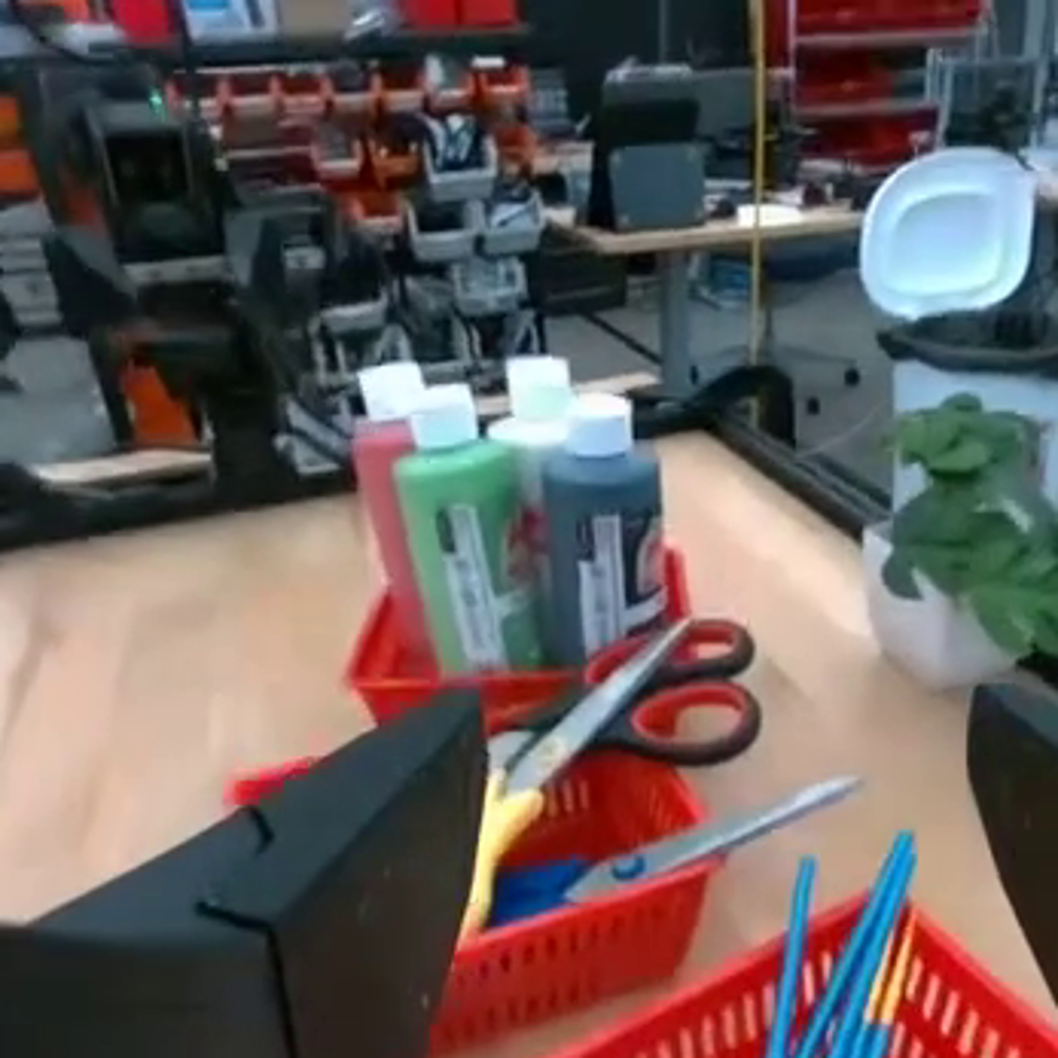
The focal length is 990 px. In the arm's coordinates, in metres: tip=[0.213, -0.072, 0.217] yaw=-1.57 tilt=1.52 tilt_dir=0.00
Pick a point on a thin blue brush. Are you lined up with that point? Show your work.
Thin blue brush: at (785, 992)
Going straight down, the gripper lands: below the picture
Offset right in the picture ≈ 0.022 m
Offset up in the picture ≈ 0.105 m
Picture right, in the arm's axes = (cos(yaw), sin(yaw)) = (cos(-1.57), sin(-1.57)) = (0.001, -1.000)
Picture up, in the arm's axes = (-sin(yaw), cos(yaw)) = (1.000, 0.001)
Move = offset right · picture right + offset up · picture up = 0.022 · (0.001, -1.000) + 0.105 · (1.000, 0.001) = (0.105, -0.022) m
New position = tip + move = (0.213, -0.072) + (0.105, -0.022) = (0.318, -0.094) m
Distance to move = √(0.105² + (-0.022)²) = 0.107 m
Lined up (within 0.02 m)? 0.107 ≥ 0.02, so no
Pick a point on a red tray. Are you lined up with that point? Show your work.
Red tray: at (974, 1050)
Going straight down, the gripper lands: below the picture
Offset right in the picture ≈ 0.072 m
Offset up in the picture ≈ 0.099 m
Picture right, in the arm's axes = (cos(yaw), sin(yaw)) = (cos(-1.57), sin(-1.57)) = (0.001, -1.000)
Picture up, in the arm's axes = (-sin(yaw), cos(yaw)) = (1.000, 0.001)
Move = offset right · picture right + offset up · picture up = 0.072 · (0.001, -1.000) + 0.099 · (1.000, 0.001) = (0.099, -0.072) m
New position = tip + move = (0.213, -0.072) + (0.099, -0.072) = (0.312, -0.144) m
Distance to move = √(0.099² + (-0.072)²) = 0.122 m
Lined up (within 0.02 m)? 0.122 ≥ 0.02, so no
